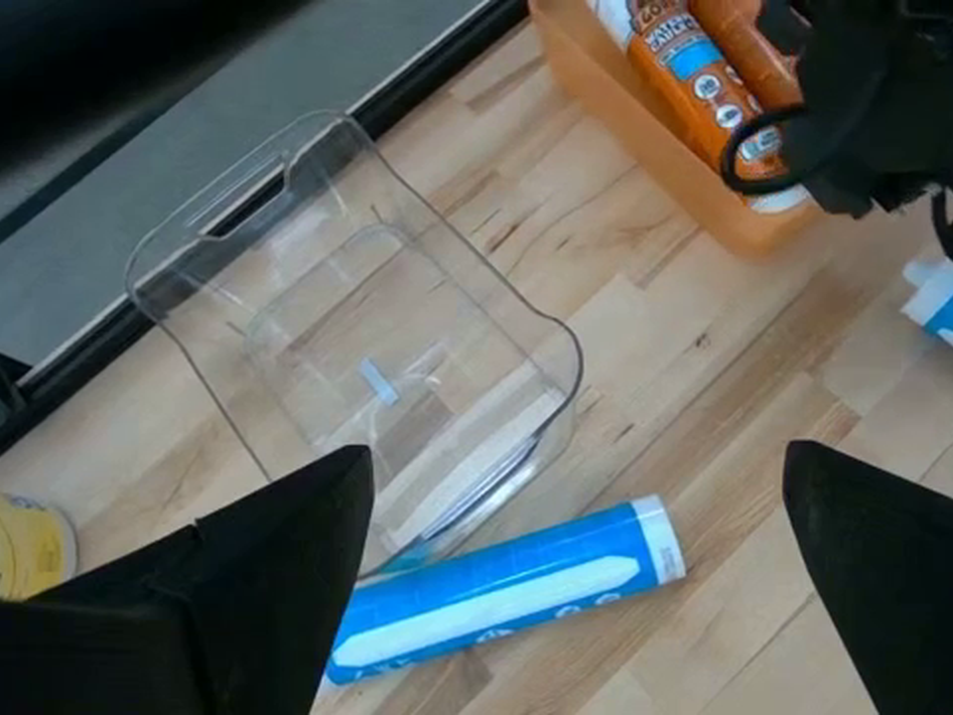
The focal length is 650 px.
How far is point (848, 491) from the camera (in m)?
0.086
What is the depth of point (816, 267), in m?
0.426
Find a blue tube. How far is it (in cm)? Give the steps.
Position in the image: (455, 604)
Edge pixels: (483, 550), (509, 633)
Size in the image = √((509 - 483)² + (633 - 550)²) = 87 px
Physical size ≈ 4.5 cm
Depth = focal length · physical size / size in the image = 650 · 4.5 / 87 = 33.6 cm
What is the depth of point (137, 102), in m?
1.841
